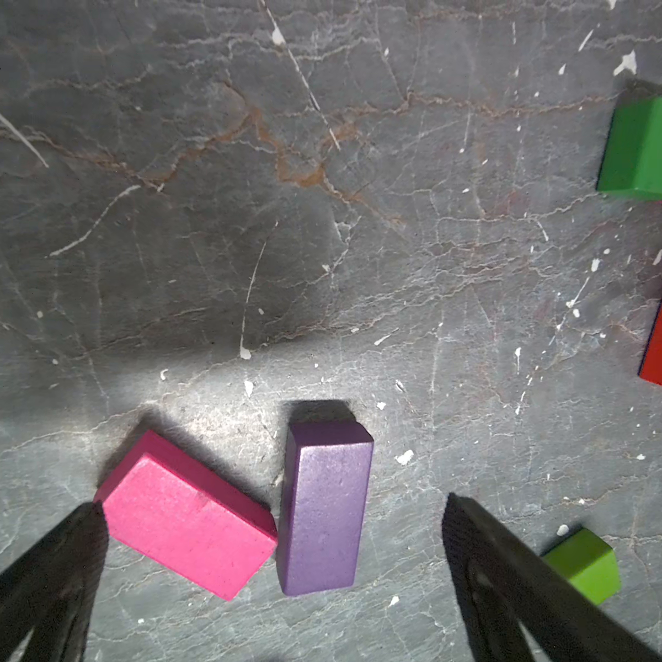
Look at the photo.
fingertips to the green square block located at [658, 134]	7in.
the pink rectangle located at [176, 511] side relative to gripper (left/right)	Left.
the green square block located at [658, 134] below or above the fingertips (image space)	Above.
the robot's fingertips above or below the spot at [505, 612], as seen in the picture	Above.
